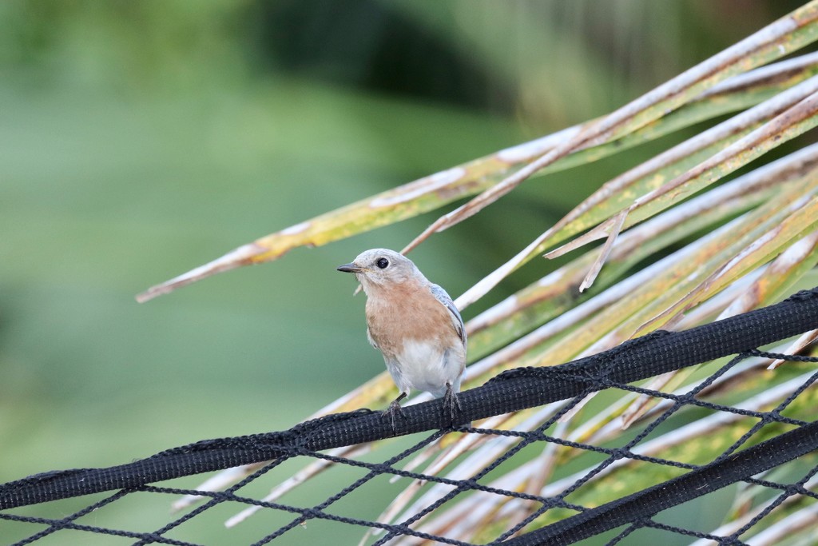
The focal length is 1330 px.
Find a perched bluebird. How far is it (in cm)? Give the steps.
Pixel: (411, 327)
Opposite edges: (374, 249), (454, 416)
Size in the image = √((454 - 374)² + (416 - 249)²) = 185 px
True size ≈ 11.5 cm
Depth = focal length × true size / size in the image = 1330 × 11.5 / 185 = 82.7 cm
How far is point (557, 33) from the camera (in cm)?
112.1
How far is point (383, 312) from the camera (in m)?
0.82
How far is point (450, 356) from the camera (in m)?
0.83
